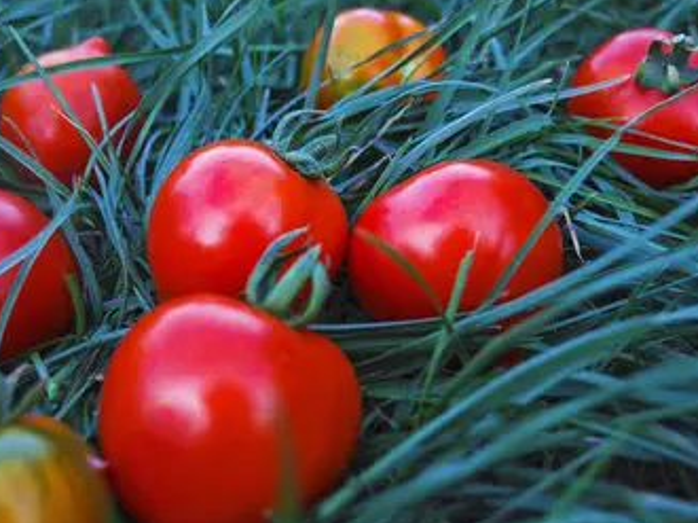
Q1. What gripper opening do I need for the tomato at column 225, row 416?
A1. 6 cm

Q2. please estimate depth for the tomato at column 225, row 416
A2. 32 cm

